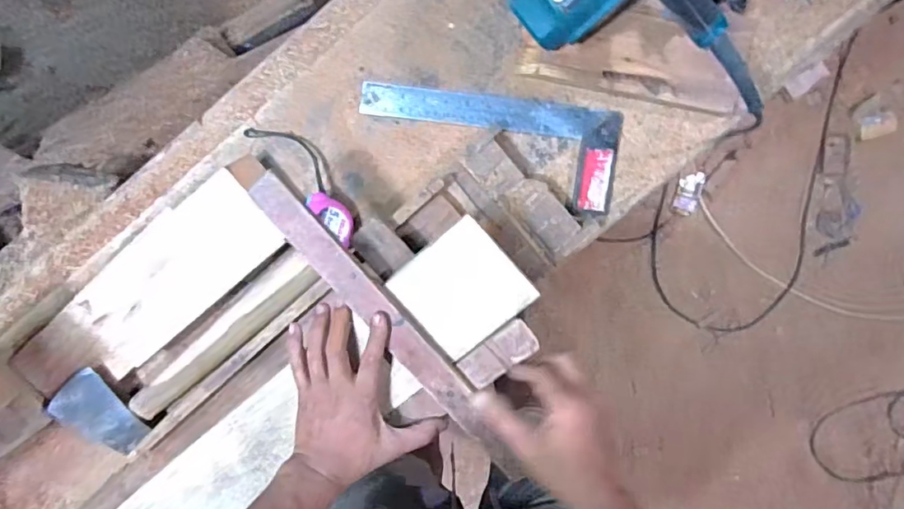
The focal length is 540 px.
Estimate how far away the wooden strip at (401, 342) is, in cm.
52.8
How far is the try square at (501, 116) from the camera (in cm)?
64.3
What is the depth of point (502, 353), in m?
0.533
